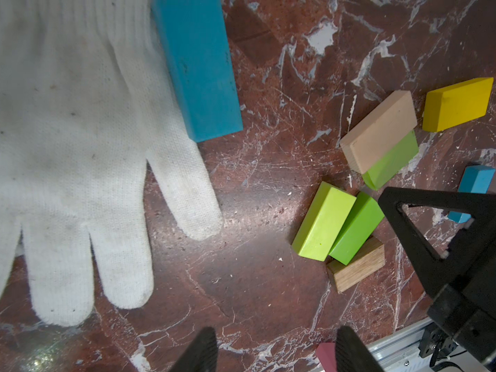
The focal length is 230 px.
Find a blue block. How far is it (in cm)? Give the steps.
Location: (188, 20)
Endpoints: (170, 72), (230, 58)
Size in the image = sqrt((230 - 170)^2 + (72 - 58)^2) = 62 px
Real size ≈ 3.1 cm
Depth = focal length * real size / size in the image = 230 * 3.1 / 62 = 11.5 cm
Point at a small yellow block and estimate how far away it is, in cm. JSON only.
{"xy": [456, 103], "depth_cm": 19.4}
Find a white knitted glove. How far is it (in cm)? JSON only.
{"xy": [61, 108], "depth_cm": 11.1}
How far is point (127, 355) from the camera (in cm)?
18.6
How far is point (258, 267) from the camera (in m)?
0.201
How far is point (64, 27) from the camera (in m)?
0.100
